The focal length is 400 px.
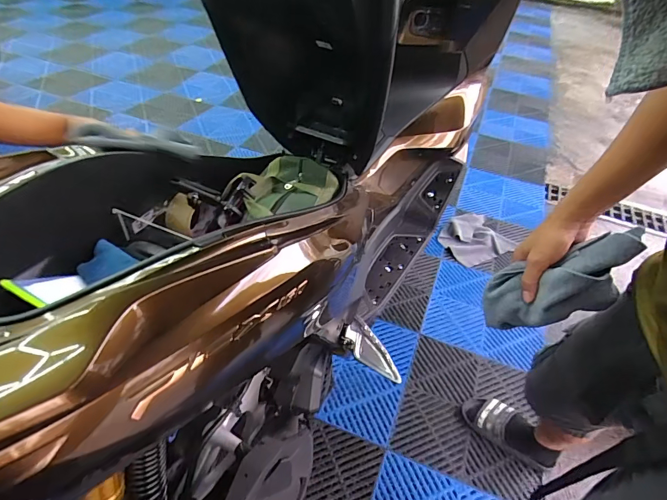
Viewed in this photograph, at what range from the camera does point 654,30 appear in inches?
7.76

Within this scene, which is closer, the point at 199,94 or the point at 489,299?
the point at 489,299

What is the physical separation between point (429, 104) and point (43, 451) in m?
1.077

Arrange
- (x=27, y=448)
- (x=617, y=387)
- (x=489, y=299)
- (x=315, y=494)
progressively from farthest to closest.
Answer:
(x=315, y=494), (x=489, y=299), (x=617, y=387), (x=27, y=448)

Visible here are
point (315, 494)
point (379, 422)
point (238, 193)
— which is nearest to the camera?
point (238, 193)

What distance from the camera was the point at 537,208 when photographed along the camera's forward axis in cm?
203.1

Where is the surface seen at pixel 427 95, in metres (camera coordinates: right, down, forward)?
(0.255, -0.422, 1.086)

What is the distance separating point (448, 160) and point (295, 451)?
0.940 meters

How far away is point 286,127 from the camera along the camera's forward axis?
912mm

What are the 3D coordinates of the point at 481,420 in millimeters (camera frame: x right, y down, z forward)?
(415, 480, 1119)

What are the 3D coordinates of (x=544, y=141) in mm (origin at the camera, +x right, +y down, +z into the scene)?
(1303, -672, 2455)

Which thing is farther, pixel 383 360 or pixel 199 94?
pixel 199 94

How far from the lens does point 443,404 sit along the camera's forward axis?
118.7 cm

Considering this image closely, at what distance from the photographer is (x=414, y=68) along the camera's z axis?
1.056 metres

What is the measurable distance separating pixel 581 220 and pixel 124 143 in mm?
690

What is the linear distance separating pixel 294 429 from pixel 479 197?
5.197 feet

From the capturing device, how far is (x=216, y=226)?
717 mm

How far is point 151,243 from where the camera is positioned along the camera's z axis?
60.5cm

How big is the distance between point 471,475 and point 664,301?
0.866 m

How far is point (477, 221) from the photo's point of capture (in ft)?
6.010

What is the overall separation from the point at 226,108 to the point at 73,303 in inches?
94.83

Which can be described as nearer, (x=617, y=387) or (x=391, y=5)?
(x=617, y=387)

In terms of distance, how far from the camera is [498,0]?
86.6 centimetres
